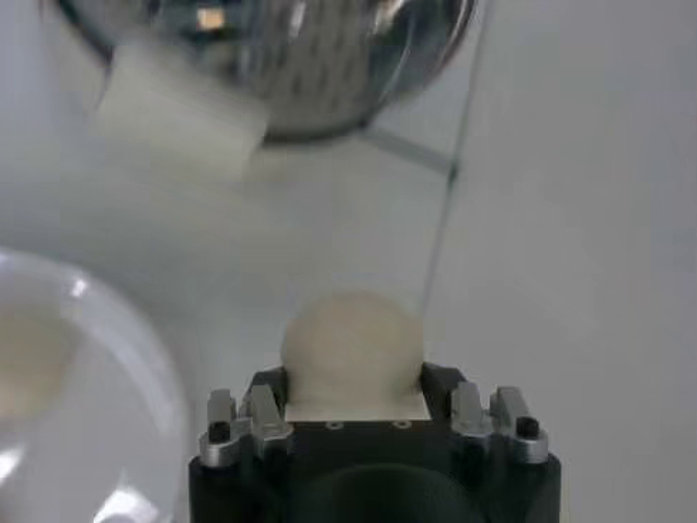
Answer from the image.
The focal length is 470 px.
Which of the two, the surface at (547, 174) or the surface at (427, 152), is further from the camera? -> the surface at (547, 174)
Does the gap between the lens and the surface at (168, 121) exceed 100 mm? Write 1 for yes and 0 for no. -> 1
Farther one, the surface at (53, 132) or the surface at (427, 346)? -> the surface at (427, 346)
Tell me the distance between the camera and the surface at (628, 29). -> 806 mm
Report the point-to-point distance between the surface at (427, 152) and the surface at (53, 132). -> 404 mm
